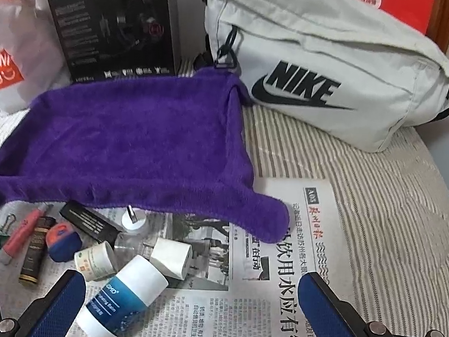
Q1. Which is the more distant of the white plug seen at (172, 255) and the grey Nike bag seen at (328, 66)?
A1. grey Nike bag

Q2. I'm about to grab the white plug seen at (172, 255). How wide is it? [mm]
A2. 32

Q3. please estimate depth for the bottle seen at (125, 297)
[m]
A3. 0.168

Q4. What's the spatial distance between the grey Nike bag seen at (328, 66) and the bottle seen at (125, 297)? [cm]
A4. 32.2

